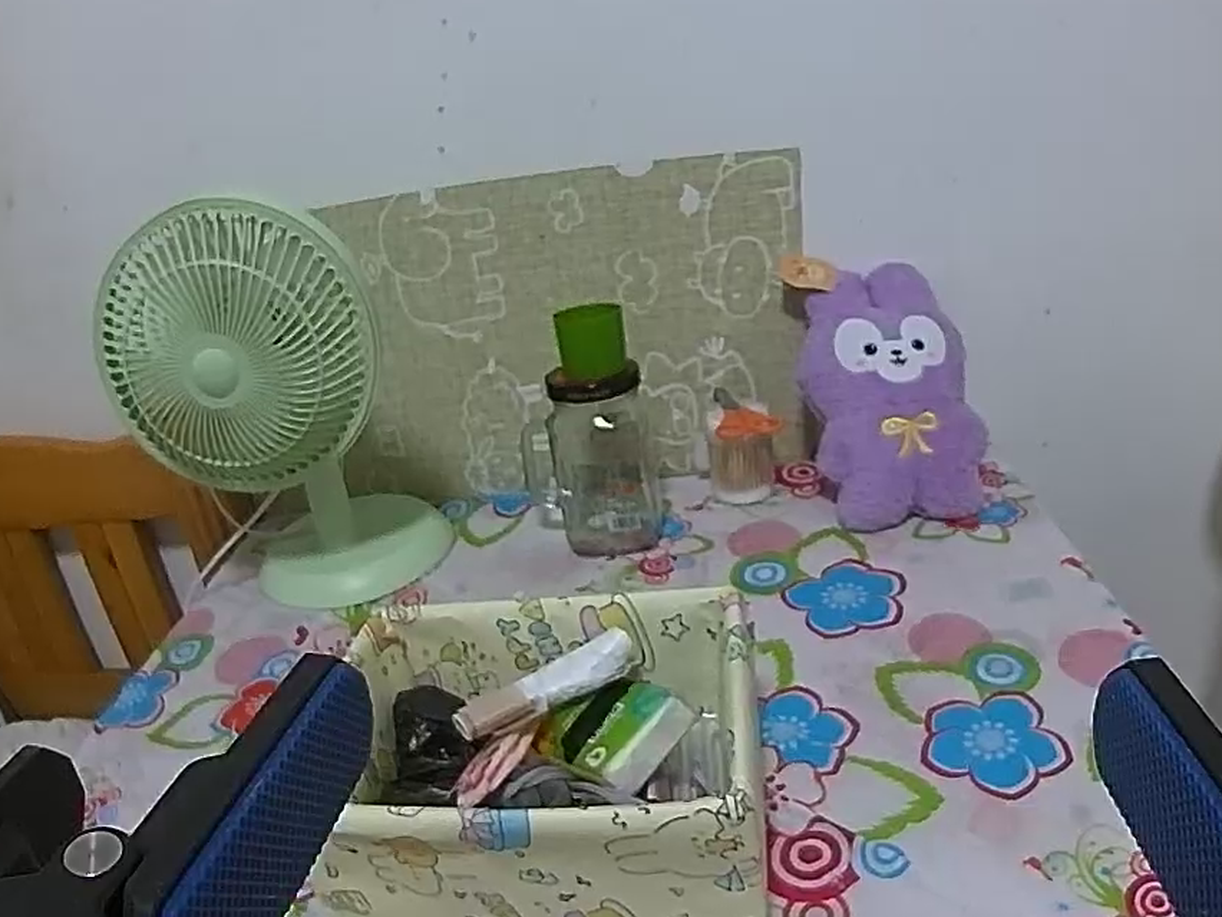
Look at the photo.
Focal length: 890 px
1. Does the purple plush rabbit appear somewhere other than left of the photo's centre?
yes
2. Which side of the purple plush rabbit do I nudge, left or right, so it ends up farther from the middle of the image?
left
